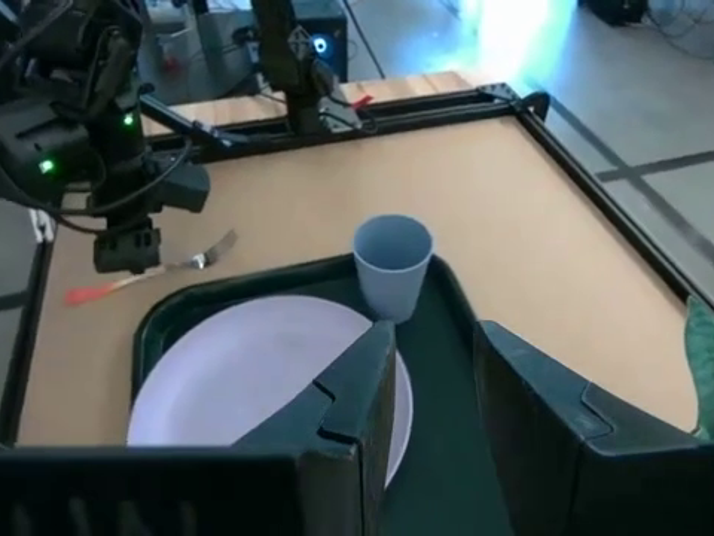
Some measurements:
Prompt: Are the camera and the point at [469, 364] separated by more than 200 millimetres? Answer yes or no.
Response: yes

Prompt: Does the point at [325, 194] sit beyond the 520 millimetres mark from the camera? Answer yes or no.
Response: yes

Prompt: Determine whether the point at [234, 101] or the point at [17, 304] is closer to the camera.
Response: the point at [17, 304]

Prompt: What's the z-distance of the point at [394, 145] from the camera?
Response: about 791 millimetres

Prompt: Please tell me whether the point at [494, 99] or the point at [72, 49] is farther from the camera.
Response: the point at [494, 99]

